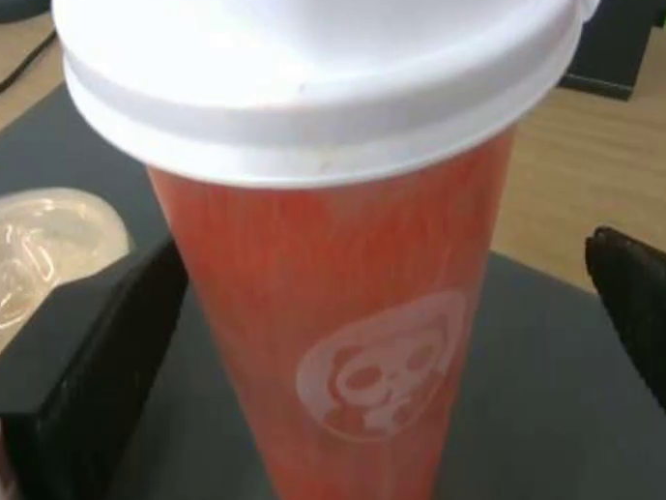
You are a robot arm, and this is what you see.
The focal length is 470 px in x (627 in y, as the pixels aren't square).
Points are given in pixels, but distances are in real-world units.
* **distance from the spot at pixel (167, 160) to the spot at pixel (429, 189):** 3.7 centimetres
* **the spot at pixel (39, 468) → the spot at pixel (516, 202) length:** 28.3 centimetres
* **depth of the spot at pixel (500, 357):** 23.9 centimetres
* **the spot at pixel (72, 338) depth (from camera):** 8.3 centimetres
* **the spot at pixel (167, 160) camera range:** 6.5 centimetres
* **the spot at pixel (39, 468) observed depth:** 7.3 centimetres
* **distance camera to the spot at pixel (516, 202):** 29.9 centimetres
